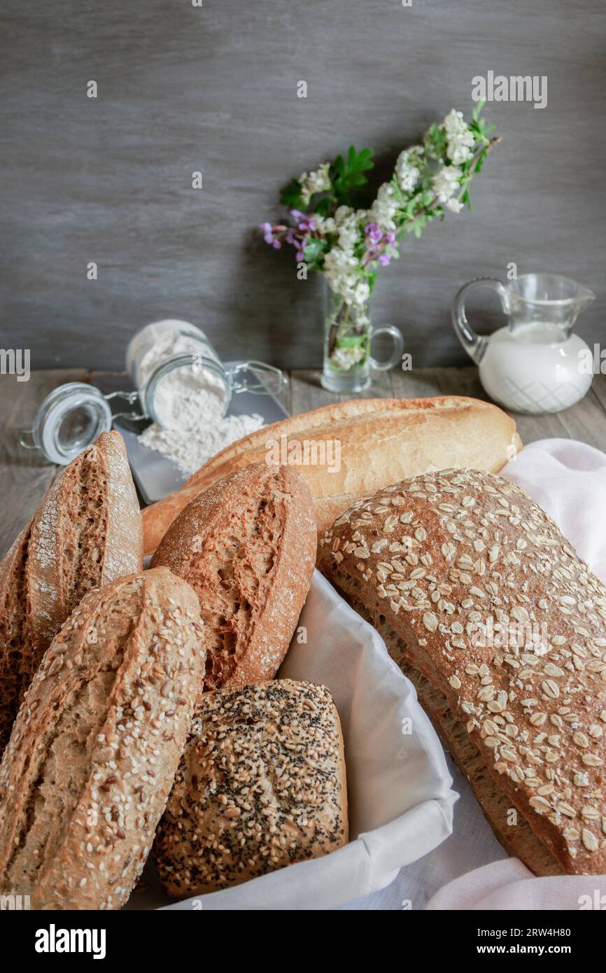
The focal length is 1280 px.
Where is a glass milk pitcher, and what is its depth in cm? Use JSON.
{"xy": [530, 342], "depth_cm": 106.1}
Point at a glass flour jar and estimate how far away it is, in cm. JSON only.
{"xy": [150, 393], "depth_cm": 101.4}
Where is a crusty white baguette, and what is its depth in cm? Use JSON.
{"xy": [362, 451], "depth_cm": 85.0}
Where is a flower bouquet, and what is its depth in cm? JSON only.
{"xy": [373, 231], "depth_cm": 102.4}
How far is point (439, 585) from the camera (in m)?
0.705
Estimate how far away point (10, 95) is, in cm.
102.7
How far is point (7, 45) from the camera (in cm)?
100.7
